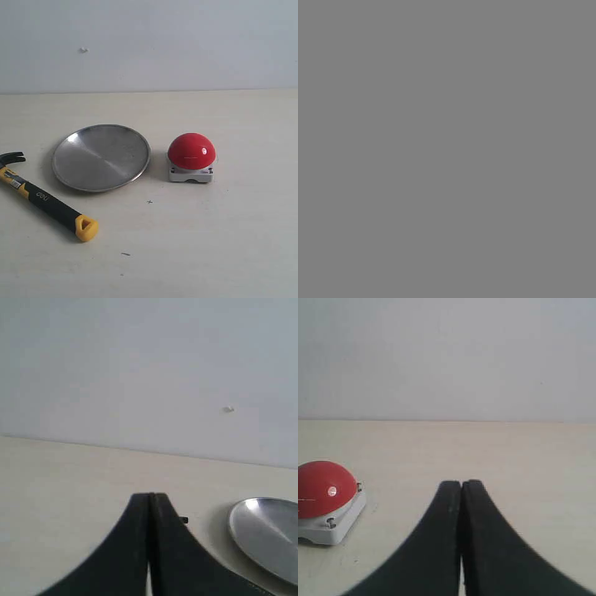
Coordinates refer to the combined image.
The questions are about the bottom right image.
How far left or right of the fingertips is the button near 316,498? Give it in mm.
Left: 155 mm.
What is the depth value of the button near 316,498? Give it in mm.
About 402 mm.
